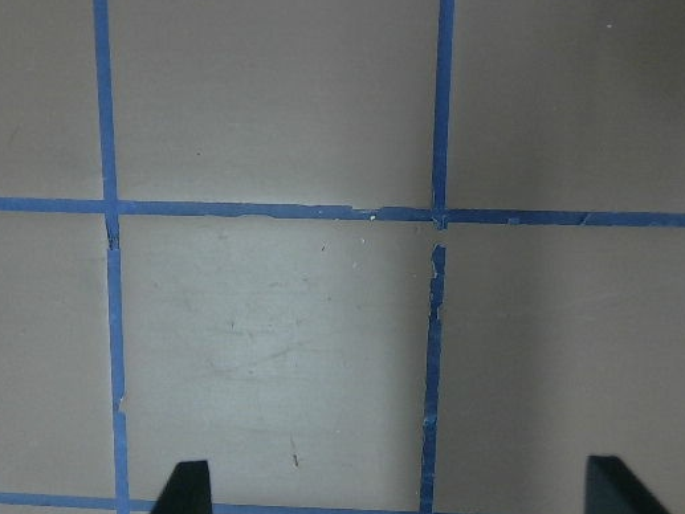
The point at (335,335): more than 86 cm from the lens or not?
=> nope
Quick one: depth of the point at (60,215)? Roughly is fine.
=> roughly 51 cm
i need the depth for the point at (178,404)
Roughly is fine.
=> roughly 53 cm
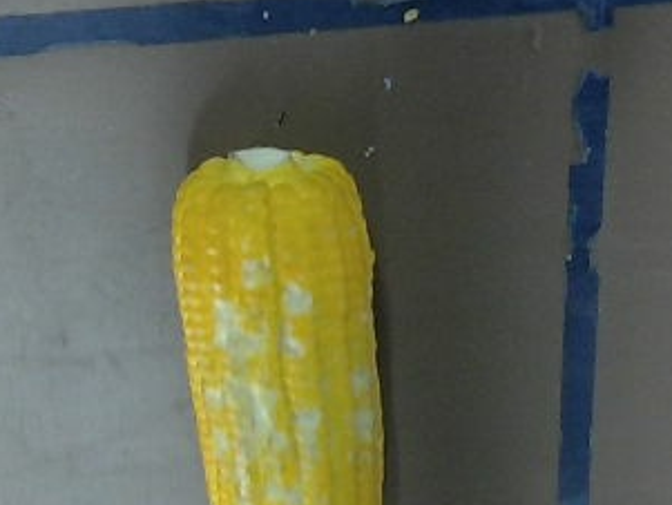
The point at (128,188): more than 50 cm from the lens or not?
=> nope
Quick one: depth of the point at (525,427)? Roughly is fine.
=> roughly 35 cm
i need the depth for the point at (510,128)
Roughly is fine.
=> roughly 32 cm
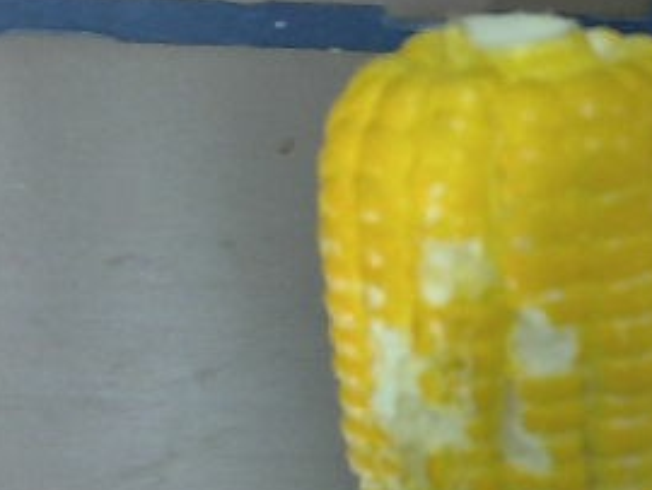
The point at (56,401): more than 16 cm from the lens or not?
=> yep
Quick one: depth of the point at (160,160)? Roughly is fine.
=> roughly 24 cm
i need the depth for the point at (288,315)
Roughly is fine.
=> roughly 25 cm
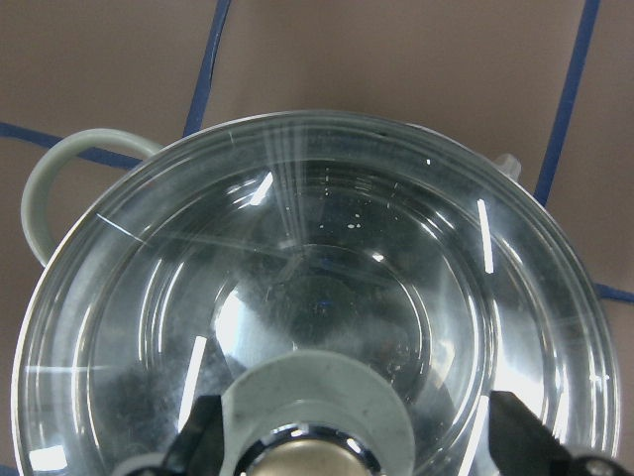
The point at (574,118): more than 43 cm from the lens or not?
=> nope
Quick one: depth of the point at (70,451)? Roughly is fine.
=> roughly 19 cm
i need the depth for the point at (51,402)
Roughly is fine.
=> roughly 18 cm
